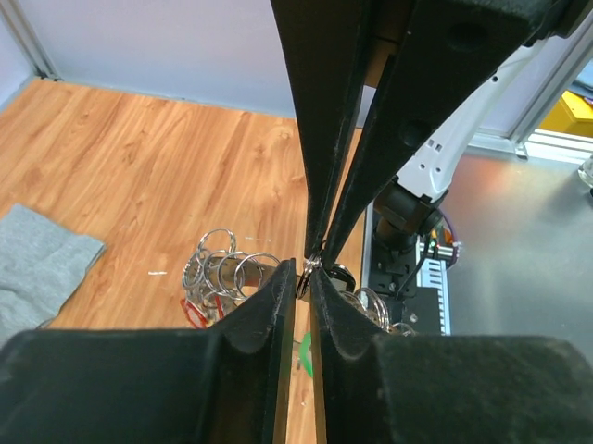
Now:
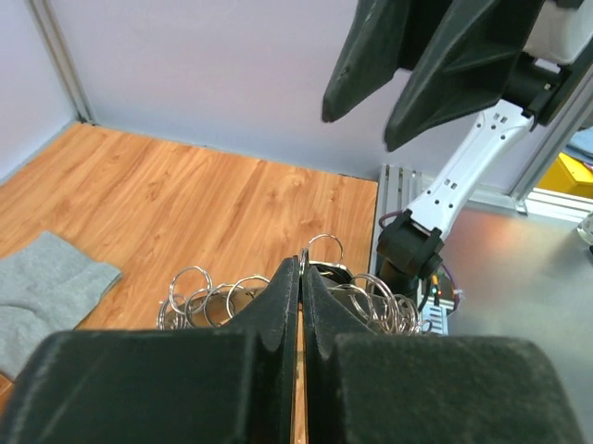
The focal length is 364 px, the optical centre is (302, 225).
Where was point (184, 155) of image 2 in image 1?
[161, 111]
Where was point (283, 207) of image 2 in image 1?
[271, 163]
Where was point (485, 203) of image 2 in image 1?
[484, 148]
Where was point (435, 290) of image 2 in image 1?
[433, 244]
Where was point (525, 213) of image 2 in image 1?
[525, 156]
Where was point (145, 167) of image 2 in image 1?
[119, 127]
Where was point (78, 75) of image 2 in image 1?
[27, 20]
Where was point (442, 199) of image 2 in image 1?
moved
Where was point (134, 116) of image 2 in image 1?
[101, 67]
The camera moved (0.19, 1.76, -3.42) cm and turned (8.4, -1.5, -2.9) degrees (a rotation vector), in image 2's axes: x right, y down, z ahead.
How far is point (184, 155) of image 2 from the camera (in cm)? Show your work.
Same point in image 1: (161, 111)
Lens distortion: small
Corrected for the turn = (161, 111) rotated by (-8.4, 1.5, 2.9) degrees = (181, 162)
Shift in y = 162 - 155 = 7 px, too small to triangulate
Estimated depth ≈ 78.2 cm
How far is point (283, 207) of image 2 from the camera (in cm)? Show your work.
Same point in image 1: (271, 163)
Lens distortion: small
Corrected for the turn = (271, 163) rotated by (-8.4, 1.5, 2.9) degrees = (283, 216)
Shift in y = 216 - 207 = 9 px, too small to triangulate
Estimated depth ≈ 70.5 cm
